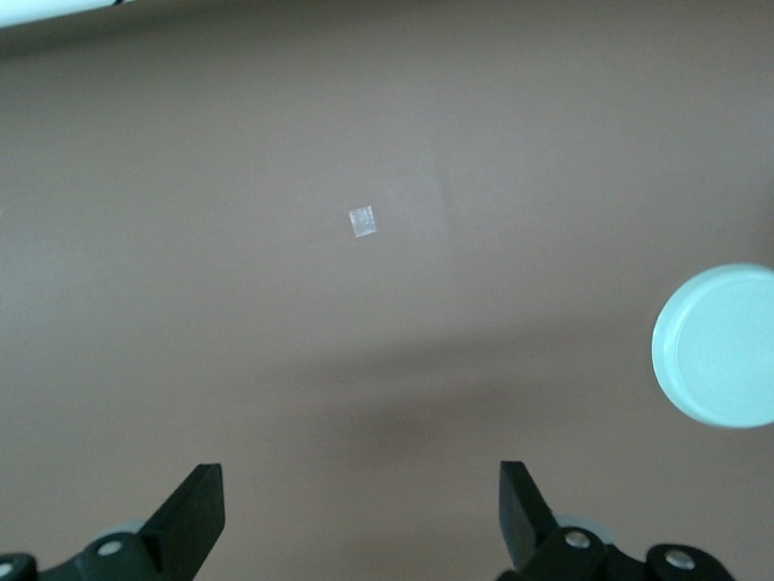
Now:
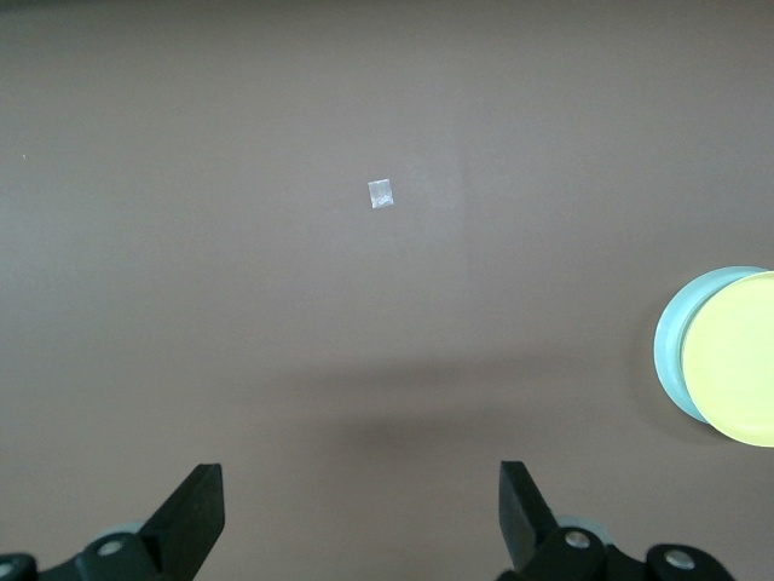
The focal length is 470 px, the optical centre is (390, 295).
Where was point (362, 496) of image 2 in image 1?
[370, 523]
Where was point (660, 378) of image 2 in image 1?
[659, 378]
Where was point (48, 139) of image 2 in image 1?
[26, 194]
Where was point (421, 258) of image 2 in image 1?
[409, 283]
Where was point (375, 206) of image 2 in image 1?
[358, 235]
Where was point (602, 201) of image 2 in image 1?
[586, 210]
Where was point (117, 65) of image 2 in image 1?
[88, 115]
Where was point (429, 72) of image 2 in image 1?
[401, 95]
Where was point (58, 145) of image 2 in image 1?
[36, 199]
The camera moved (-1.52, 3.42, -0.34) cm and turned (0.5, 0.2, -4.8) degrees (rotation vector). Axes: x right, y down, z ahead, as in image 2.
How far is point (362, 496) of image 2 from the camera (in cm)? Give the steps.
Match in image 1: (370, 523)
Lens distortion: small
Corrected for the turn = (370, 523) rotated by (-0.5, -0.2, 4.8) degrees = (349, 526)
Shift in y = 526 - 496 = 30 px
Pixels from centre = 526 - 295 = 231 px
Depth = (focal length * move down - pixels from centre * move ahead) / shift = (470 * 3.42 - 231 * (-0.34)) / 30 = (1607.4 - (-78.54)) / 30 = 1685.94 / 30 = 56.2 cm
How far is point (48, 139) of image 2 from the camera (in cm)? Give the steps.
Match in image 1: (26, 194)
Lens distortion: small
Corrected for the turn = (26, 194) rotated by (-0.5, -0.2, 4.8) degrees = (34, 168)
Shift in y = 168 - 139 = 29 px
Pixels from centre = 168 - 295 = -127 px
Depth = (focal length * move down - pixels from centre * move ahead) / shift = (470 * 3.42 - (-127) * (-0.34)) / 29 = (1607.4 - 43.18) / 29 = 1564.22 / 29 = 53.9 cm
